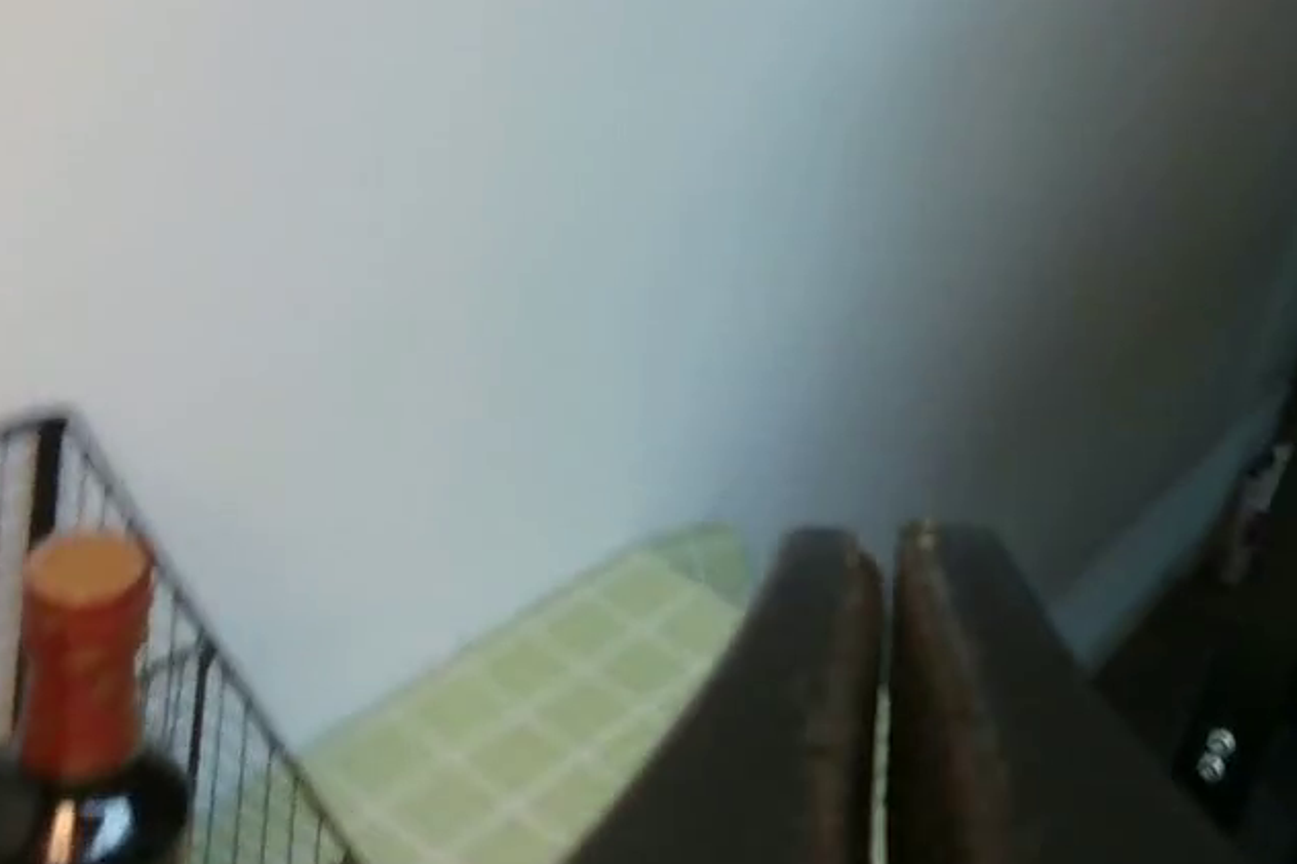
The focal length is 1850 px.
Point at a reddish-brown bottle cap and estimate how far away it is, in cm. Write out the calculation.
Pixel: (87, 612)
Opposite edges: (87, 530), (87, 776)
Size in the image = 776 − 530 = 246 px
Physical size ≈ 6.6 cm
Depth = focal length × physical size ÷ size in the image = 1850 × 6.6 ÷ 246 = 49.6 cm
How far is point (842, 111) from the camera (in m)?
0.988
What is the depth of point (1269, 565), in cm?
94.0
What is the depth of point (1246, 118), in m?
1.628
